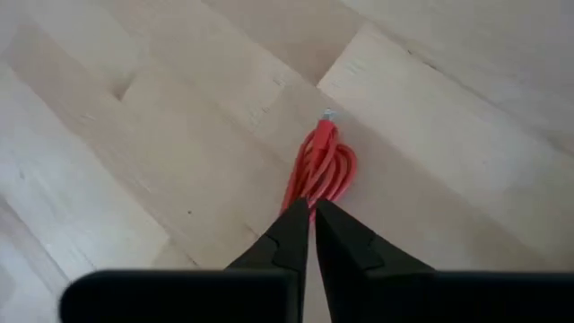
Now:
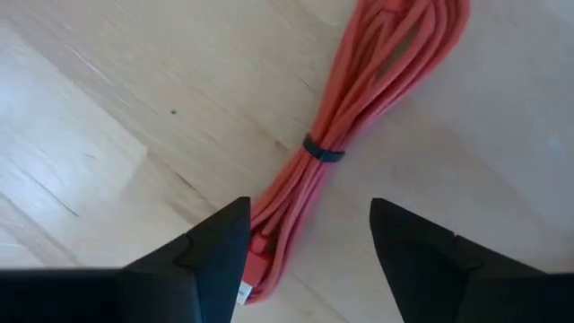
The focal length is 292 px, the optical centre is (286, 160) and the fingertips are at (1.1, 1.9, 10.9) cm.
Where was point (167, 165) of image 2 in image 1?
[182, 249]
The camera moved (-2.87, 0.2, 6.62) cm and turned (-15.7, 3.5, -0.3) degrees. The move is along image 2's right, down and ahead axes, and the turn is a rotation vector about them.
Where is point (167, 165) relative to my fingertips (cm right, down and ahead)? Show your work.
In image 1: (182, 249)
Lens distortion: small
With the camera's turn undone = (182, 249) rotated by (15.7, -3.5, 0.3) degrees = (166, 167)
Disparity in y = 167 - 165 = 2 px, too small to triangulate
Estimated depth ≈ 14.1 cm
Right of the camera = (x - centre x) * depth / focal length = (167 - 286) * 14.1 / 292 = -5.7 cm
Down from the camera = (y - centre y) * depth / focal length = (165 - 160) * 14.1 / 292 = 0.2 cm
From the fingertips = (right, down, depth) - fingertips = (-5.7, 0.2, 14.1) - (1.1, 1.9, 10.9) = (-6.8, -1.7, 3.2) cm
Would the fingertips close on that exact spot? no
